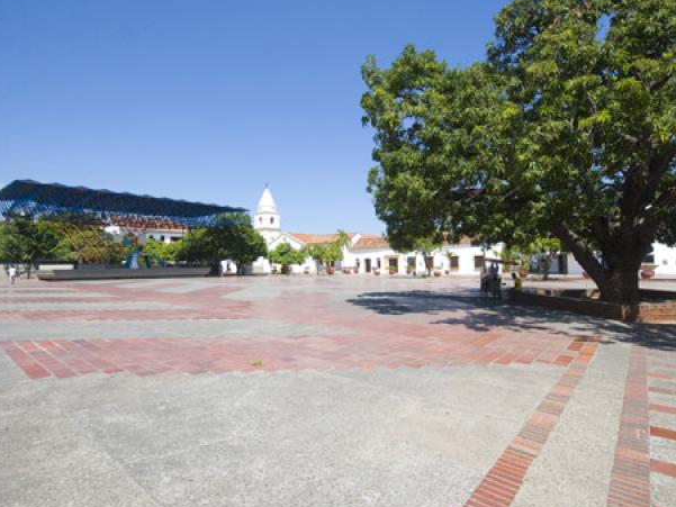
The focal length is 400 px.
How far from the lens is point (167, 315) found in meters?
11.3

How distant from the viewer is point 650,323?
10.2m

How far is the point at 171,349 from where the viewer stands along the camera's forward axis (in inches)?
277

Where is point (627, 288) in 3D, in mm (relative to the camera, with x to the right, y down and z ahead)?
(8622, 1026, 11676)

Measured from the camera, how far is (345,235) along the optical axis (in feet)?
207

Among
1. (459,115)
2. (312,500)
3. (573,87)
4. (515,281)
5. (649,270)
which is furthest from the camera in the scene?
(649,270)

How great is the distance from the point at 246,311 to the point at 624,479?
10.6 metres

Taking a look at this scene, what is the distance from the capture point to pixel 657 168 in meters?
9.47

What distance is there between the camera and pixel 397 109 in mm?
11375

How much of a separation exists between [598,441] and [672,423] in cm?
106

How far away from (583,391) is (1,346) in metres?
8.90

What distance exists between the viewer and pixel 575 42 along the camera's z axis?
27.5 ft

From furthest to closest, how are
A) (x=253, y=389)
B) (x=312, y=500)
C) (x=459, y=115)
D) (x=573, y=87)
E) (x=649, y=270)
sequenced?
1. (x=649, y=270)
2. (x=459, y=115)
3. (x=573, y=87)
4. (x=253, y=389)
5. (x=312, y=500)

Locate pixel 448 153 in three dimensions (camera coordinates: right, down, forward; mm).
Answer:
(2700, -2446, 9645)

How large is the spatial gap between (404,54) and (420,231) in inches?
215

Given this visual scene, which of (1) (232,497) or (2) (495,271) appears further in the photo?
(2) (495,271)

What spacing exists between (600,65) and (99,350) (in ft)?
39.6

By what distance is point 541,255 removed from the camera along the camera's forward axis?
41444 mm

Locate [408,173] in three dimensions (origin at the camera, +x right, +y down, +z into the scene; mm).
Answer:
(1868, -2094, 10390)

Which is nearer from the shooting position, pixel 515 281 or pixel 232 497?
pixel 232 497

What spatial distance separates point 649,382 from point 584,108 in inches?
228

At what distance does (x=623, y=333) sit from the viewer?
28.8ft

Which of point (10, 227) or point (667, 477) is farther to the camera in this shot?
point (10, 227)
